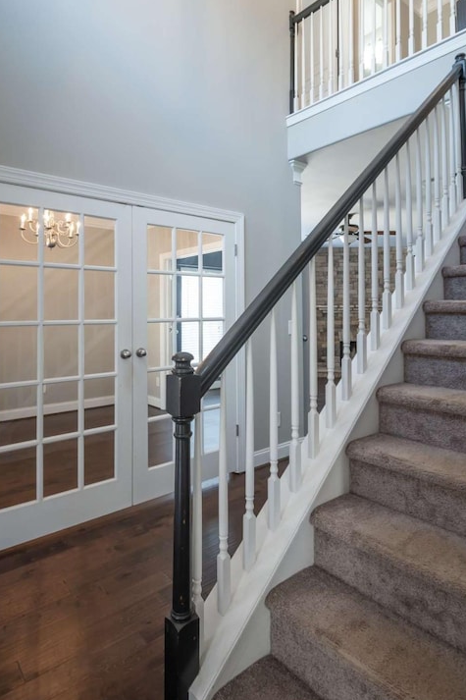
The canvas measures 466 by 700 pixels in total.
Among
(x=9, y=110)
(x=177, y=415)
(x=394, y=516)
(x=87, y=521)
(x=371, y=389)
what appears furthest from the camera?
(x=87, y=521)

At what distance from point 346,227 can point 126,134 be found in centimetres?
164

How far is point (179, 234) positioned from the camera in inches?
111

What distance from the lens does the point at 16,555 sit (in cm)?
224

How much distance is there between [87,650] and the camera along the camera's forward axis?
1642 millimetres

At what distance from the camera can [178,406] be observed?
1126 mm

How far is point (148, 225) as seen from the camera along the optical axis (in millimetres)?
2638

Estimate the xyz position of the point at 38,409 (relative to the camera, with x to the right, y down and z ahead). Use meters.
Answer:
(-1.04, 0.31, 2.32)

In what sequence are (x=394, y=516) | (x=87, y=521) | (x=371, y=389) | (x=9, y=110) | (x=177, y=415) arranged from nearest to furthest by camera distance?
(x=177, y=415)
(x=394, y=516)
(x=371, y=389)
(x=9, y=110)
(x=87, y=521)

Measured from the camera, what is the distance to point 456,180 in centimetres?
244

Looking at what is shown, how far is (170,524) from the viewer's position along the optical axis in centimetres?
252

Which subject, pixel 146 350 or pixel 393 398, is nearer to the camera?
pixel 393 398

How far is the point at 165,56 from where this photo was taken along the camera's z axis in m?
2.59

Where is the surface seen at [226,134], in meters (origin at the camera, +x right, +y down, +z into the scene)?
(-0.05, -1.62, 2.96)

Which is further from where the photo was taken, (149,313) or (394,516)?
(149,313)

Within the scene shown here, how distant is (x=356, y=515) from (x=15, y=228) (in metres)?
2.85

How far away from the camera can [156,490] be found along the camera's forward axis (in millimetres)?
2834

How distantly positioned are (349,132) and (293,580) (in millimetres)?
3056

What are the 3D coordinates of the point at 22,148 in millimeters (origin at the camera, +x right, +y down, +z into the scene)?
(-1111, -1066, 2103)

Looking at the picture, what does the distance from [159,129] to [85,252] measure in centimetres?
97

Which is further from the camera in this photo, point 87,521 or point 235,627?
point 87,521

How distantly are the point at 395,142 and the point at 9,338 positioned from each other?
2.63 metres

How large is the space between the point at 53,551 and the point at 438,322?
2.24 metres
